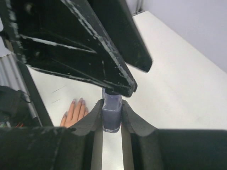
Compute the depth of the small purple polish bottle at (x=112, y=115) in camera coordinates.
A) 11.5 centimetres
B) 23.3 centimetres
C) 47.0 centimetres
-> A
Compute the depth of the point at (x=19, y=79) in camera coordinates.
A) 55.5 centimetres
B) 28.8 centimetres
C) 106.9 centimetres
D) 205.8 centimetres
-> A
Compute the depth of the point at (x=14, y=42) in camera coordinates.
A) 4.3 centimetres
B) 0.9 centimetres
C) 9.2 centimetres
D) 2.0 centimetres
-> C
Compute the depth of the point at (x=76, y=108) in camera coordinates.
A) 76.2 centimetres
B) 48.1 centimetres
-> B
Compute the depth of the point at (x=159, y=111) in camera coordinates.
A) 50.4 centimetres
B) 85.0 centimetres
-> A
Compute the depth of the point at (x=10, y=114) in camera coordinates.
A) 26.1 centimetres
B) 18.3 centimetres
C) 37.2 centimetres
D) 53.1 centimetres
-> C
